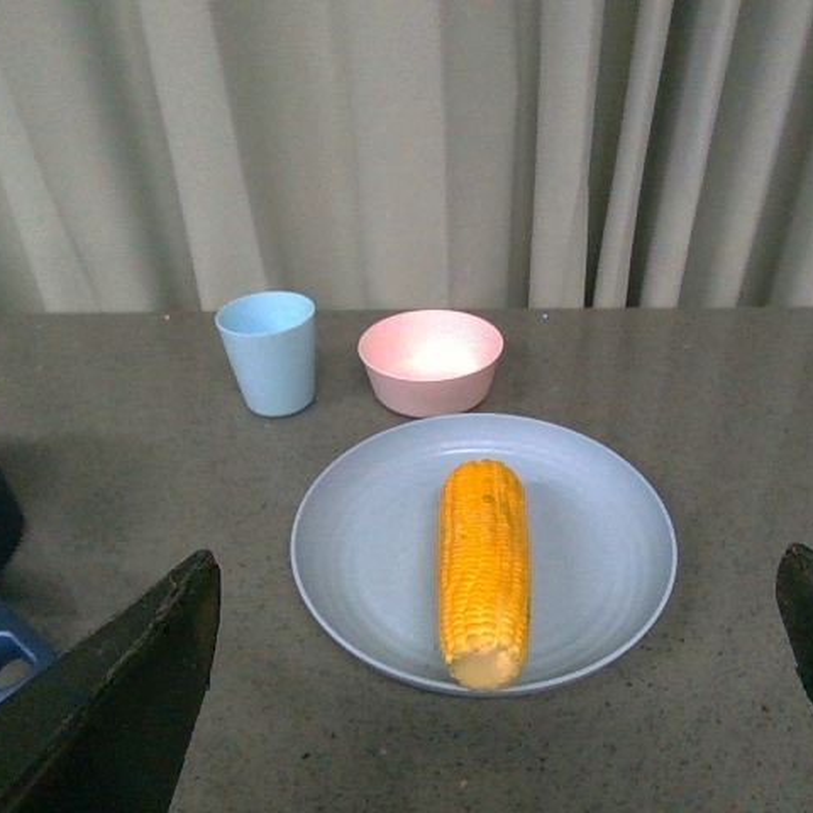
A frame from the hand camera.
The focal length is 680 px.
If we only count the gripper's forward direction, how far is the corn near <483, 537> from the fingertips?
0.195 meters
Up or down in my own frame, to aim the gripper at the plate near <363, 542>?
Down
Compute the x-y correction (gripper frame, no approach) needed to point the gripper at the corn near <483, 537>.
Right by 0.013 meters, down by 0.161 meters
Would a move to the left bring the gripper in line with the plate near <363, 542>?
Yes
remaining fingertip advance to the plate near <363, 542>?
0.249 meters
